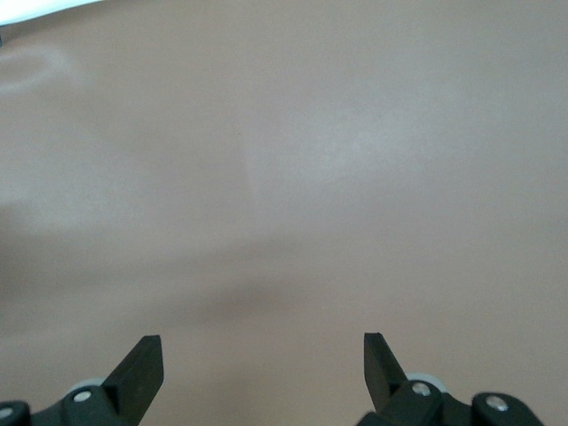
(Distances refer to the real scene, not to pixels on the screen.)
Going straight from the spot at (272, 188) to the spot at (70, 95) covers 16.3 in.
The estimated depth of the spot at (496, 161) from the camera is 23.9 in.
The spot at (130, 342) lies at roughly 26.2 in from the camera.
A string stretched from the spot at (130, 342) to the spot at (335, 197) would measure 19.1 in.
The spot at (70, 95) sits 24.9 in from the camera.
